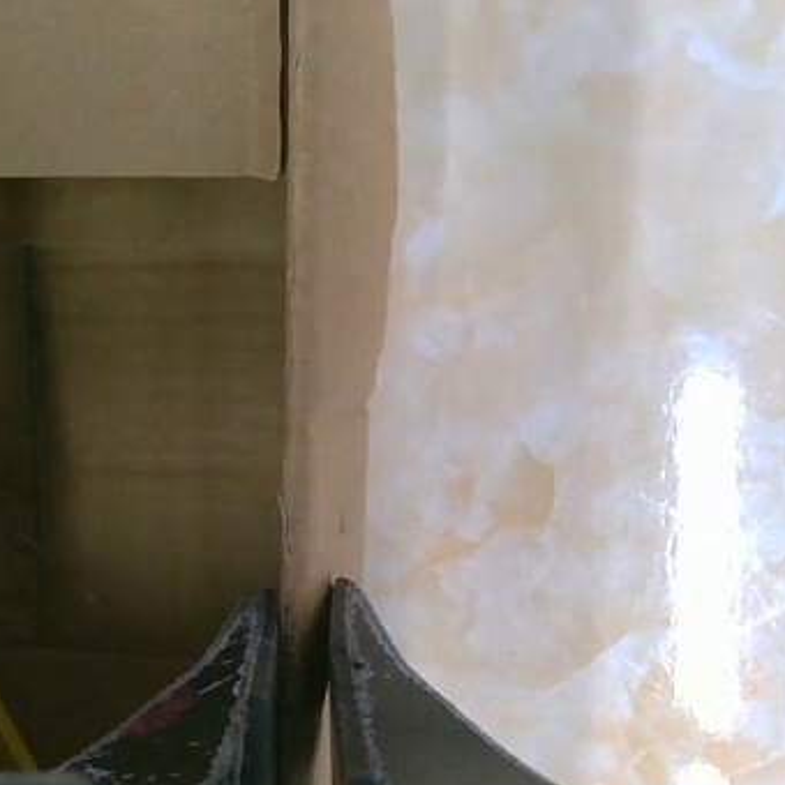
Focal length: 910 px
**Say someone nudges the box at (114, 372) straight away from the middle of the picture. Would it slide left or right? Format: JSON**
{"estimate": "left"}

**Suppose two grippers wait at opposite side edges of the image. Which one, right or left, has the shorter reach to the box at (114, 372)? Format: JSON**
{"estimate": "left"}

